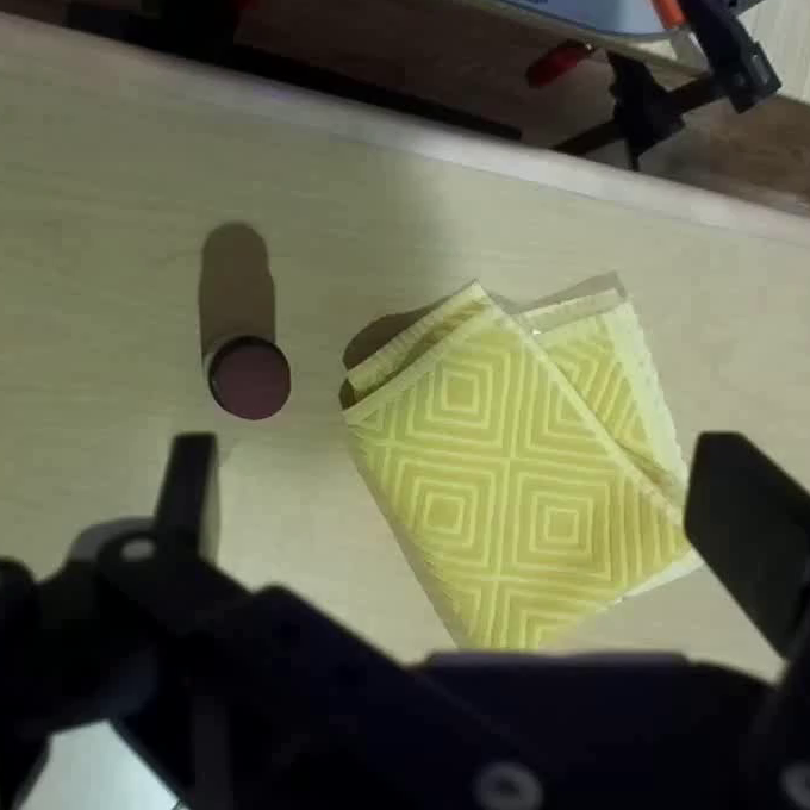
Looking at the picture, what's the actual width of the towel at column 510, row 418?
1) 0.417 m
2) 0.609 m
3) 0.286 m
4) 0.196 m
4)
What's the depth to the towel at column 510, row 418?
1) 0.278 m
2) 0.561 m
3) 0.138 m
2)
